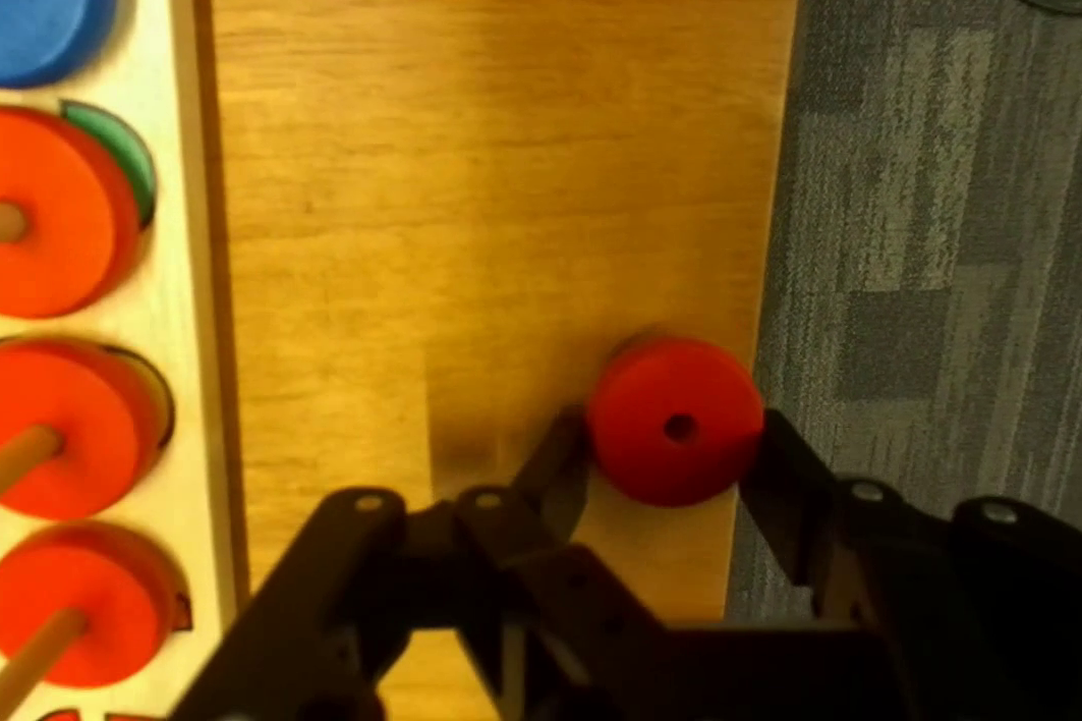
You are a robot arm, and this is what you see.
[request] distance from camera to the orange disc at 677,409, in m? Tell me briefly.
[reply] About 0.149 metres.
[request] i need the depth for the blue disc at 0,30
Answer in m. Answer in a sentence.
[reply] It's about 0.118 metres away.
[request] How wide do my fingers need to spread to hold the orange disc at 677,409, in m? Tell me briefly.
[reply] Roughly 0.035 metres.
